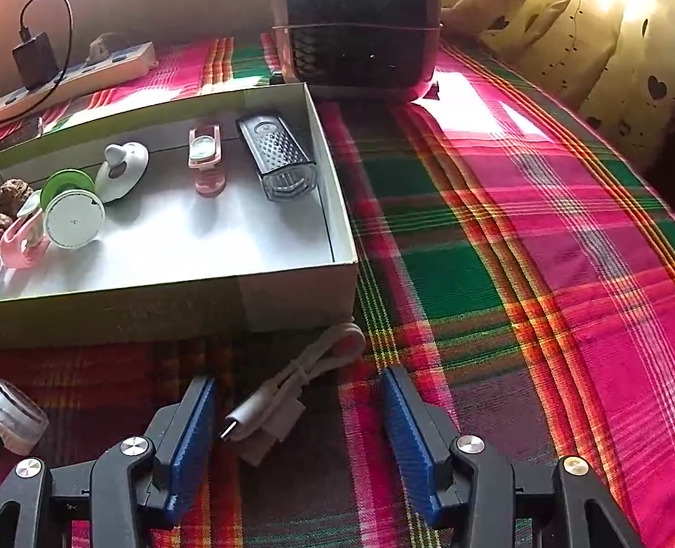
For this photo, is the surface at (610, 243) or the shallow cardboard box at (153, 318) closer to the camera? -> shallow cardboard box at (153, 318)
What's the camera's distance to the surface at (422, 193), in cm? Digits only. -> 19.6
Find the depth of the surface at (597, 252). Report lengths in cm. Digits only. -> 17.4
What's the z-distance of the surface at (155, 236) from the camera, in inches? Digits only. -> 6.6
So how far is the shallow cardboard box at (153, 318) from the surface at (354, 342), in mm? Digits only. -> 72
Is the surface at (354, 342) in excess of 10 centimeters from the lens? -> Yes
